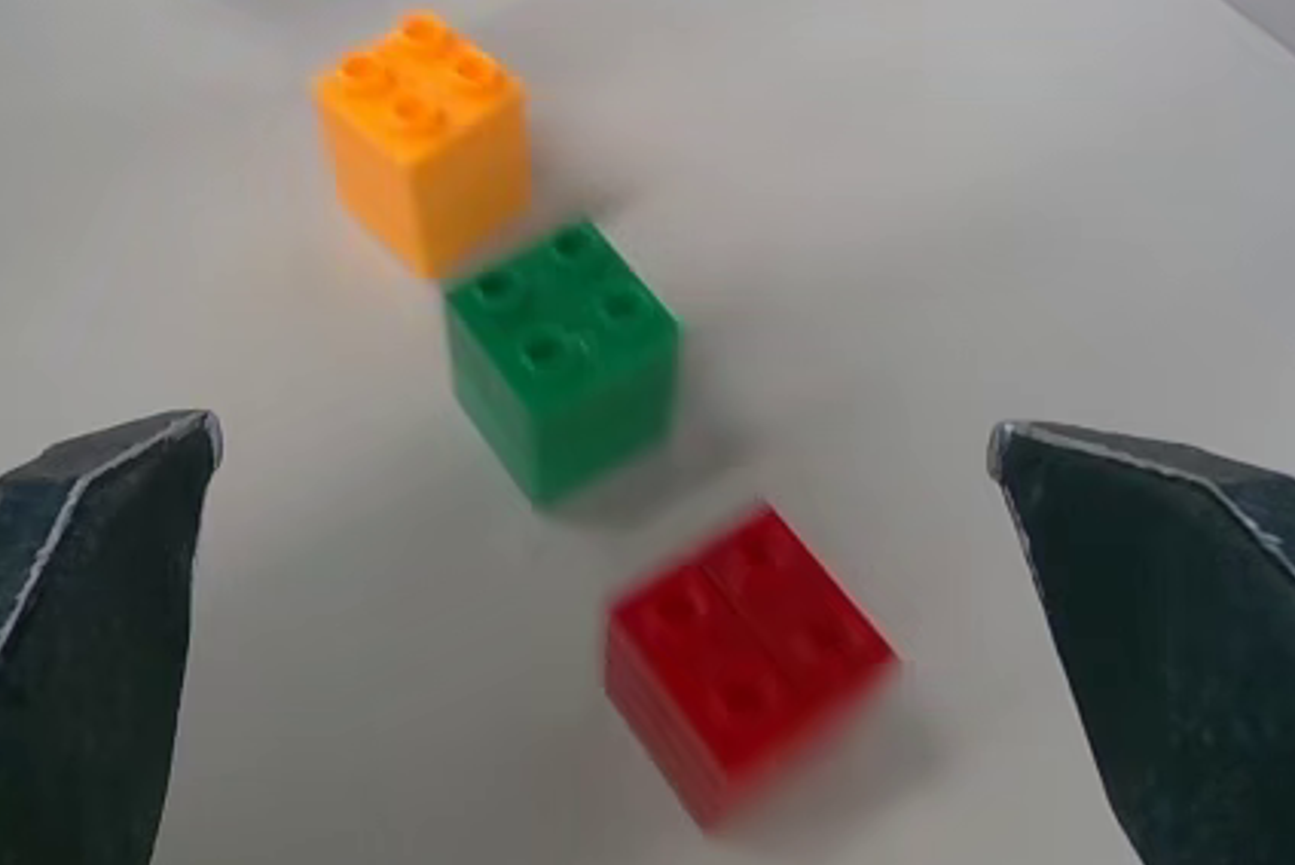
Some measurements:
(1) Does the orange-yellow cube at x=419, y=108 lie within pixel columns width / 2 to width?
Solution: no
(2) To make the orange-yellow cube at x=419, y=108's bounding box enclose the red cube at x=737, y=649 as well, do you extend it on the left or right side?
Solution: right
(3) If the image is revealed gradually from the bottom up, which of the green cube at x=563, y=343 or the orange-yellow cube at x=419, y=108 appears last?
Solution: the orange-yellow cube
